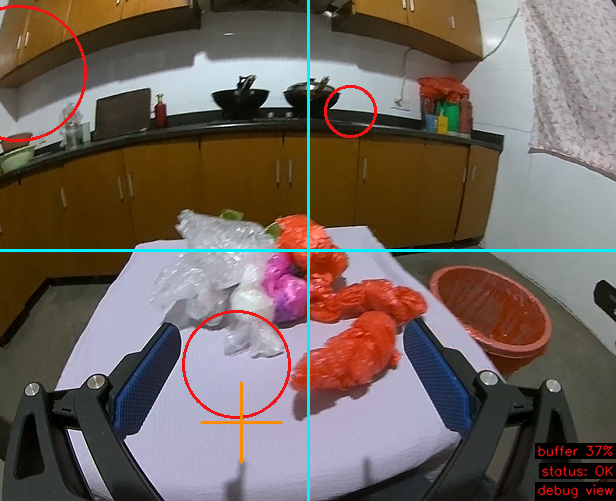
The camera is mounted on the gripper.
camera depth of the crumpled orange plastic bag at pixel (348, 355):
0.24 metres
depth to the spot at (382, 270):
0.48 metres
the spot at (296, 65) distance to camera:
1.45 metres
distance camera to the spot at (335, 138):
1.19 metres
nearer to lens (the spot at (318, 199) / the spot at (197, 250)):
the spot at (197, 250)
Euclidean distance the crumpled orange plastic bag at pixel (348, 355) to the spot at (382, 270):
0.26 metres
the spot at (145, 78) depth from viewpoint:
1.23 metres
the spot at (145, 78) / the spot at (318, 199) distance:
1.39 metres
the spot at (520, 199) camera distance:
1.34 metres
